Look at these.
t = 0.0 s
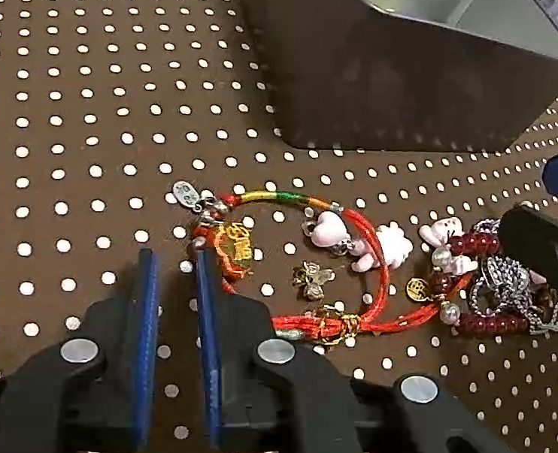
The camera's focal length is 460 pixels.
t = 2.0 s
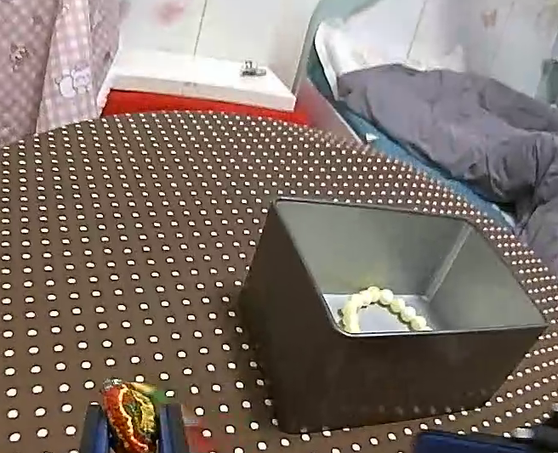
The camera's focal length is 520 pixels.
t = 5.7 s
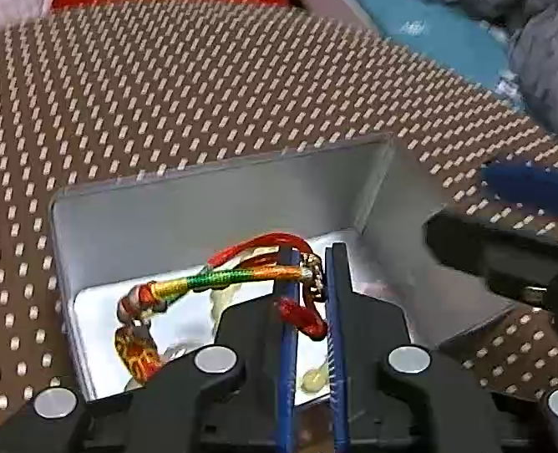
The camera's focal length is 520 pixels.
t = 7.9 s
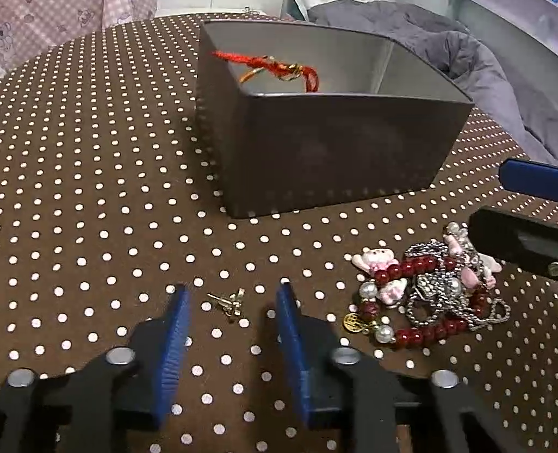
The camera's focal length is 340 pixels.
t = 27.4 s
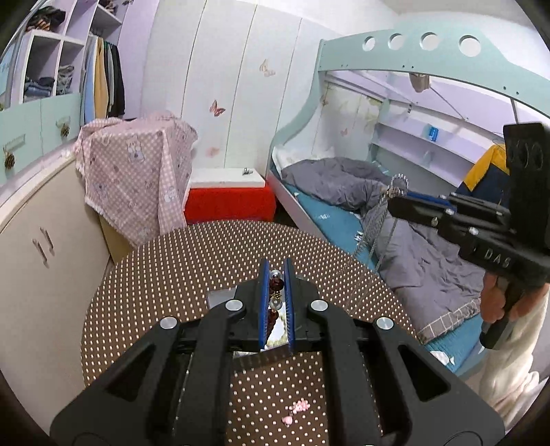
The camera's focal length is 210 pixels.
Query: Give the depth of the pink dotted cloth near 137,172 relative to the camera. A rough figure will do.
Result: 82 centimeters.
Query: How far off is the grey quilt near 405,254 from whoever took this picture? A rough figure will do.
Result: 75 centimeters.
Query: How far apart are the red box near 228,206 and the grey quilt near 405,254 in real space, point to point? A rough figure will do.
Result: 119 centimeters.
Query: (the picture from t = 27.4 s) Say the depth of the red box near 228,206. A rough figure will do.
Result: 152 centimeters.
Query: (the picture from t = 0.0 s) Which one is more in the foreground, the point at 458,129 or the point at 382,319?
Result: The point at 382,319.
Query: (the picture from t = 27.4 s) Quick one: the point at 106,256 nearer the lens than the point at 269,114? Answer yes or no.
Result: Yes.
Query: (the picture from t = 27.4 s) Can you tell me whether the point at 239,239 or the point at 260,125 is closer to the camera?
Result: The point at 239,239.
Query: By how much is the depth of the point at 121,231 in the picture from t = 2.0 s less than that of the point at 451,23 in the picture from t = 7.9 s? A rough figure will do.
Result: 103 centimeters.
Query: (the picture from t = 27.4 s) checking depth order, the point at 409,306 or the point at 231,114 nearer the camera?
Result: The point at 409,306.
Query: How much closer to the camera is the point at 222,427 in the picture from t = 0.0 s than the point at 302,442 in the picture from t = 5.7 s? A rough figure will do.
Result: 12 centimeters.
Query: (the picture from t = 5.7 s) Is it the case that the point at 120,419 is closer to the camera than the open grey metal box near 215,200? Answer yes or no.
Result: Yes.
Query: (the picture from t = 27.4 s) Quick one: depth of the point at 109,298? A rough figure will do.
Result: 25 centimeters.
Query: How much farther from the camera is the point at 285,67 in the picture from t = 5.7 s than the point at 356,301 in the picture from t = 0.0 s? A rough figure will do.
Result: 20 centimeters.
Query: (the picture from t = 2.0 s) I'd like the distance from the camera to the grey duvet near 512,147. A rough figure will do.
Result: 126 centimeters.
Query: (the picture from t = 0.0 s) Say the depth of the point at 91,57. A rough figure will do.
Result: 16 centimeters.
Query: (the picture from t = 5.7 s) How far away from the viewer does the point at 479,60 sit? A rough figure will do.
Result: 99 centimeters.
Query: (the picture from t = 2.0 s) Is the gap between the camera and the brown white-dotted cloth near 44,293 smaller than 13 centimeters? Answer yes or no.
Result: No.
